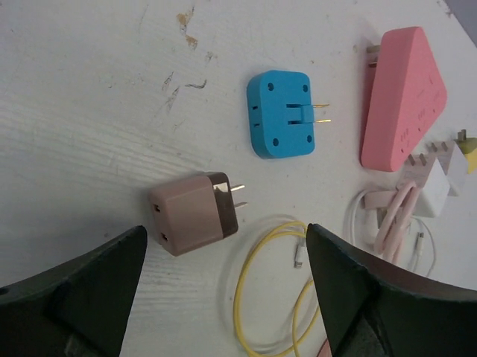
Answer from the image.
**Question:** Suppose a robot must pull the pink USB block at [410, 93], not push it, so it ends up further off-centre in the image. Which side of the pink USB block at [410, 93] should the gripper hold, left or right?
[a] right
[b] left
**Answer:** [a] right

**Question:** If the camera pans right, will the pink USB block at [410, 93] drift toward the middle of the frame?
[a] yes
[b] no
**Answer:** [a] yes

